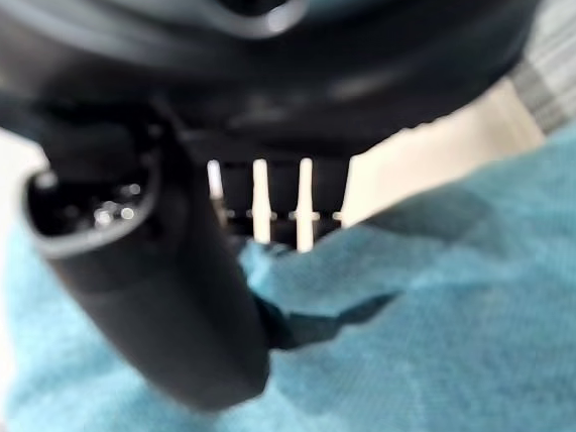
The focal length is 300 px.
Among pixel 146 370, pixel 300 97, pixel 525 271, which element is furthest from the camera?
pixel 525 271

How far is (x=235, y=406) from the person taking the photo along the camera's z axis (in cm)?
10.2

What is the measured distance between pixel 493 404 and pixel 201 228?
0.103 m

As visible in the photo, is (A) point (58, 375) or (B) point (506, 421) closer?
(B) point (506, 421)

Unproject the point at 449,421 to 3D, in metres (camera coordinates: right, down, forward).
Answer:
(0.051, 0.064, 0.097)

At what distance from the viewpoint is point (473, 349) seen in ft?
0.333

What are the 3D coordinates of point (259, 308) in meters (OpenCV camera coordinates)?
(-0.011, 0.035, 0.115)

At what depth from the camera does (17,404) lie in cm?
12.4

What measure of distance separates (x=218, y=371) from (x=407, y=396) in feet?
0.204

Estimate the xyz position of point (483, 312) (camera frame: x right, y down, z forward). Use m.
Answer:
(0.066, 0.033, 0.105)

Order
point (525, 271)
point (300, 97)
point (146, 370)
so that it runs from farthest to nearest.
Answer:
point (525, 271)
point (146, 370)
point (300, 97)

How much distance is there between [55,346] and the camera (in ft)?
0.423

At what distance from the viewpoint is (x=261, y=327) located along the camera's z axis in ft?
0.328

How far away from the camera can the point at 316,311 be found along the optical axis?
0.115 meters

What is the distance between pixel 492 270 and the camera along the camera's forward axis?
0.109 meters

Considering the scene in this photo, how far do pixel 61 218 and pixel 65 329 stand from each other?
0.097 metres

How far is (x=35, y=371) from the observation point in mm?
125

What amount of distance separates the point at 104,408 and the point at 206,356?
7.4cm

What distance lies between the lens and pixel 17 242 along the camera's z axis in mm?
141

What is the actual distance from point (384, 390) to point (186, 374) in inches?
2.57

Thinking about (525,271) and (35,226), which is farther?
(525,271)

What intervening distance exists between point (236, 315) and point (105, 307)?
3.4 cm

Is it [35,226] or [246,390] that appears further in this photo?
[246,390]
